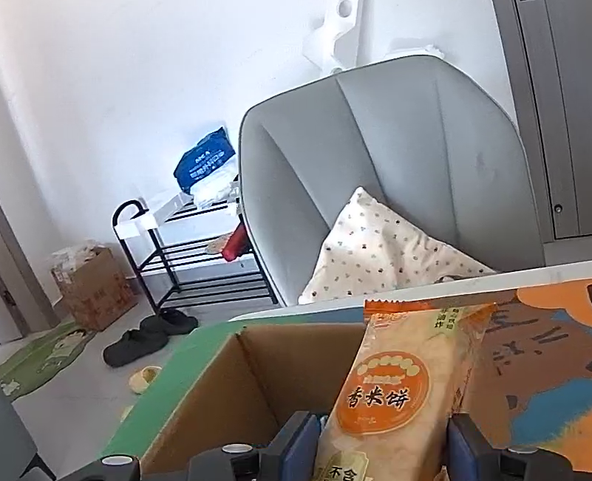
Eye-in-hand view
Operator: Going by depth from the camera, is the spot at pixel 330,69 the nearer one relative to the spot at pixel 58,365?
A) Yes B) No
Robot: A)
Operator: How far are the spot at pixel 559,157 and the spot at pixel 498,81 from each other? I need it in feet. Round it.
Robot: 1 foot
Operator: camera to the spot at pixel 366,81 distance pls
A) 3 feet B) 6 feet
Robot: A)
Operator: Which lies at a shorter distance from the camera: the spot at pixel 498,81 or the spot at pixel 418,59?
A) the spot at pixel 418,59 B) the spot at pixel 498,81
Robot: A)
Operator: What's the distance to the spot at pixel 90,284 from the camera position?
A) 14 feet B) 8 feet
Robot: B)
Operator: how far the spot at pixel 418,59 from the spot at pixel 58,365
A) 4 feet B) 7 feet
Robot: B)
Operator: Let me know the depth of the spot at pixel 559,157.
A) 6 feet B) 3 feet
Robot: A)
